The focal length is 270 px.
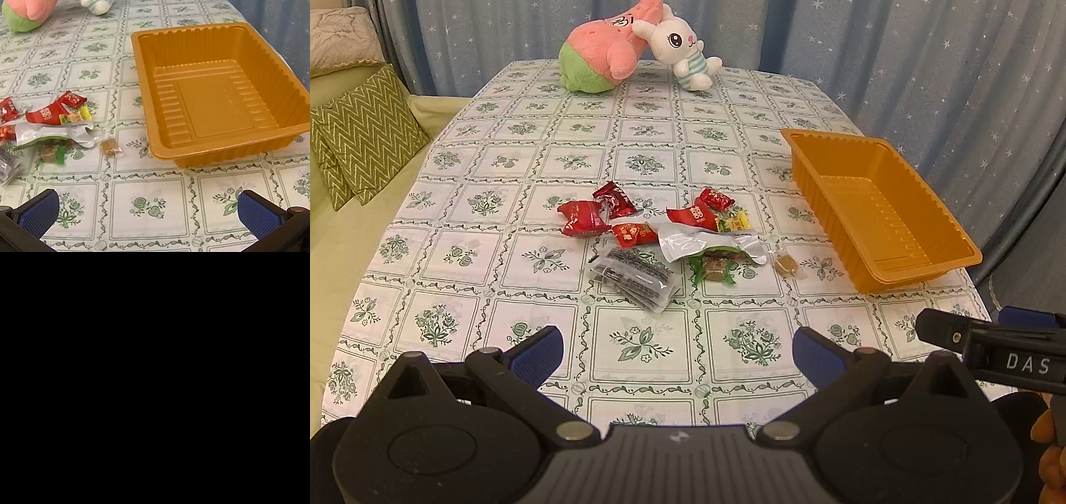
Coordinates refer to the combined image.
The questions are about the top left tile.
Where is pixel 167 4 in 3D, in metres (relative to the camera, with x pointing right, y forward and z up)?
(0.036, 0.691, 0.327)

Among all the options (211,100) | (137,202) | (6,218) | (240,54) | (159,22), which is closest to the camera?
(6,218)

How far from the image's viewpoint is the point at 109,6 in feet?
2.069

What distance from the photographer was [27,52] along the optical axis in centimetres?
56.1

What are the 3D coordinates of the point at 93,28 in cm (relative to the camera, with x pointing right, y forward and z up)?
(-14.4, 61.5, 23.3)

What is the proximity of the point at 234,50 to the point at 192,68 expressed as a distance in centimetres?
8.8

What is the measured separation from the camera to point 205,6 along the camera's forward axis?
66.8 cm

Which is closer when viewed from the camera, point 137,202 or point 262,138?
point 262,138

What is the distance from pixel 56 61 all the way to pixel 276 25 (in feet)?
2.520

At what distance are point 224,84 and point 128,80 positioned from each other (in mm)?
161

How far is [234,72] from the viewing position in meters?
0.462

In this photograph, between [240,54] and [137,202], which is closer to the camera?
[137,202]

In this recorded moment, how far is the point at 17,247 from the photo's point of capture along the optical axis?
64 mm

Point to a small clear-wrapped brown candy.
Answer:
[112,148]

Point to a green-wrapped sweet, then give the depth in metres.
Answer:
(54, 154), 0.343 metres

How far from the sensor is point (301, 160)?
1.063 feet

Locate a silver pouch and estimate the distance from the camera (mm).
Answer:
(46,133), 345 mm

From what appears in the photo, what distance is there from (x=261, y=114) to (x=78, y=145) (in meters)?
0.269

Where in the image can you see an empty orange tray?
[259, 146]

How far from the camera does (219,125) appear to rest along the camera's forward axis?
0.381 m

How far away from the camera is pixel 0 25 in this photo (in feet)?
2.319
